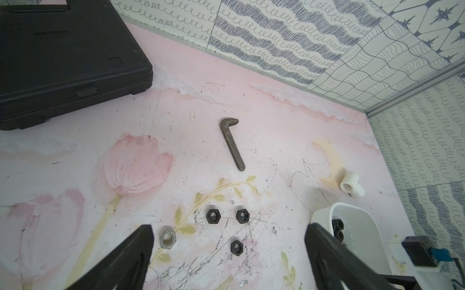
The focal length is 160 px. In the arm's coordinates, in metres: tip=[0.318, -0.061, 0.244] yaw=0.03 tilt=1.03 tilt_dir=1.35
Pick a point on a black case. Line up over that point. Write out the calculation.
Black case: at (63, 63)
Where the gripper would land: (178, 238)
Error right in the image ≈ -0.233 m
Error up in the image ≈ 0.241 m
Image right, in the arm's axes = (cos(yaw), sin(yaw)) = (cos(0.03), sin(0.03)) = (1.000, 0.030)
Image up, in the arm's axes = (-sin(yaw), cos(yaw)) = (-0.030, 1.000)
Move = error right × image right + error up × image up = -0.233 × (1.000, 0.030) + 0.241 × (-0.030, 1.000) = (-0.240, 0.234) m
Target = tip + move = (0.318, -0.061) + (-0.240, 0.234) = (0.078, 0.173) m
Length of the move = √((-0.240)² + 0.234²) = 0.335 m
Lined up before the move (within 0.02 m)? 0.335 ≥ 0.02, so no
